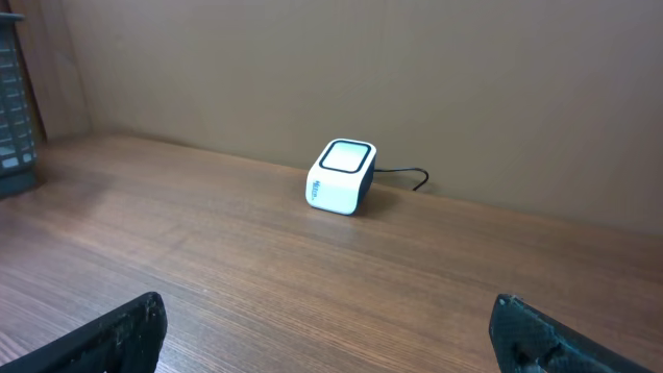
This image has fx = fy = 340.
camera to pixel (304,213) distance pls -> Its depth is about 545 mm.
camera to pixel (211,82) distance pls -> Its depth is about 745 mm.
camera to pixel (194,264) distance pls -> Its depth is about 414 mm.
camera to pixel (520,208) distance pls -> Its depth is about 583 mm.
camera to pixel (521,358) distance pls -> Its depth is about 81 mm.
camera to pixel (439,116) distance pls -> Its depth is about 580 mm.
